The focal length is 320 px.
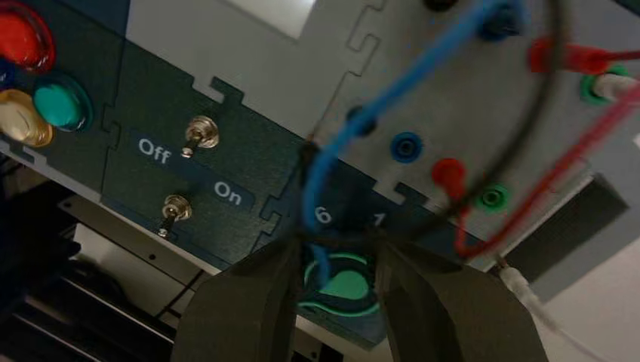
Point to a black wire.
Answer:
(545, 93)

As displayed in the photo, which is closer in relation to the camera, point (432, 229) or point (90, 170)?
point (432, 229)

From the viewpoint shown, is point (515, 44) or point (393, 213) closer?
point (515, 44)

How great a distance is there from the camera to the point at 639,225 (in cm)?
13.8

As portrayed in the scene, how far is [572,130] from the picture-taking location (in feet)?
0.417

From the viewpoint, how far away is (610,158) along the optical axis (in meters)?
0.129

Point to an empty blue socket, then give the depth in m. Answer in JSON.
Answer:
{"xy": [406, 146], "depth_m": 0.144}

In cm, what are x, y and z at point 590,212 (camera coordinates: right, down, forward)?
(12.0, 1.5, 14.1)

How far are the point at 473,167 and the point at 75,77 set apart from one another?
20.2 centimetres

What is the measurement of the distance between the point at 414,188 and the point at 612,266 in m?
0.110

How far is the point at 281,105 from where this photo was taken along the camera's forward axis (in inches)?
5.85

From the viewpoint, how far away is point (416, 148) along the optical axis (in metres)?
0.142

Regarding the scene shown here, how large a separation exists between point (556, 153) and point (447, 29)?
0.069m

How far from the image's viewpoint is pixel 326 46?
13.3cm

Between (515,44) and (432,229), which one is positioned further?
(432,229)

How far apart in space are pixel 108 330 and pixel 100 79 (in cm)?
31.7

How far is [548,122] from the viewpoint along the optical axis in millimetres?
128

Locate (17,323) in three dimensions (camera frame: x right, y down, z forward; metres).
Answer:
(-0.303, 0.145, 0.322)

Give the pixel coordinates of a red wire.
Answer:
(573,151)

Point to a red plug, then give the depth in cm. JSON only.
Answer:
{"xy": [447, 171], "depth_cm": 14.2}

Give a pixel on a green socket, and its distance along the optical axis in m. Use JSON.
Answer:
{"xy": [493, 197], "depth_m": 0.146}

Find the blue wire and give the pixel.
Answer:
[392,87]

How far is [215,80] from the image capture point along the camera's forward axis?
0.150 metres
